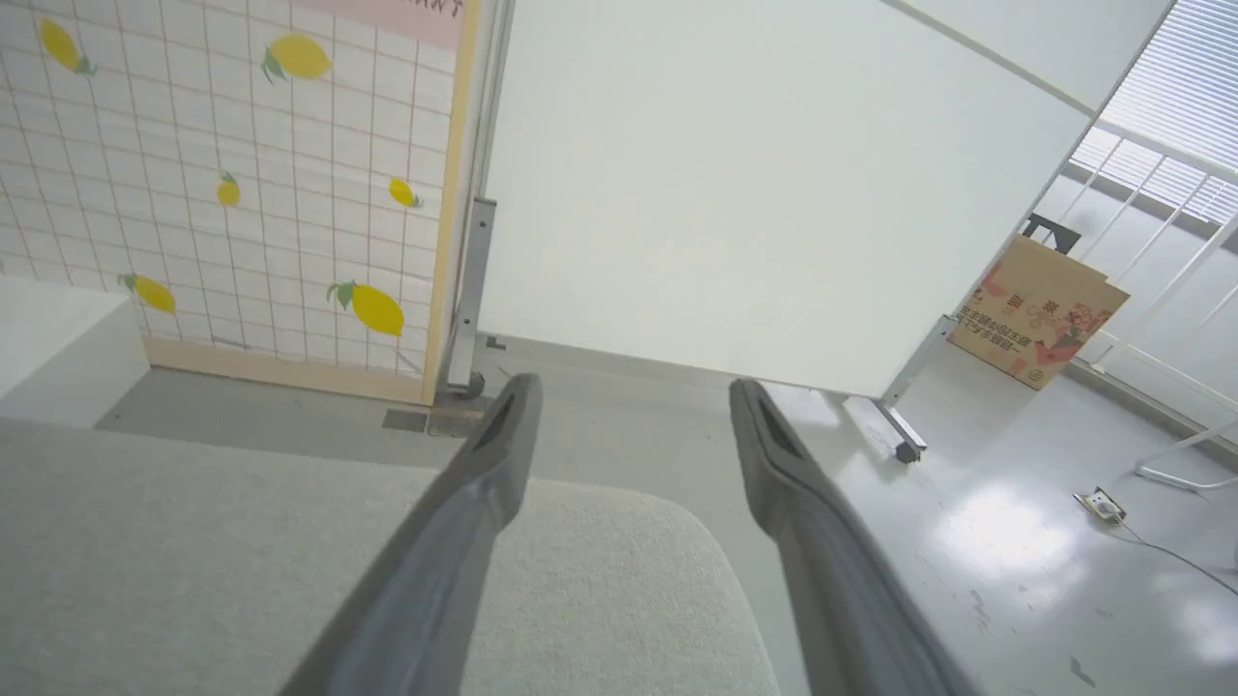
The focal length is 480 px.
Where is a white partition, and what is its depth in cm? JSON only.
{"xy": [754, 194], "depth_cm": 94.9}
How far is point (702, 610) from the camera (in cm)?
37.5
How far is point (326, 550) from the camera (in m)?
0.31
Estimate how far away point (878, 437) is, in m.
1.31
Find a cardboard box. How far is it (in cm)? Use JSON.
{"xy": [1040, 314], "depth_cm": 189.7}
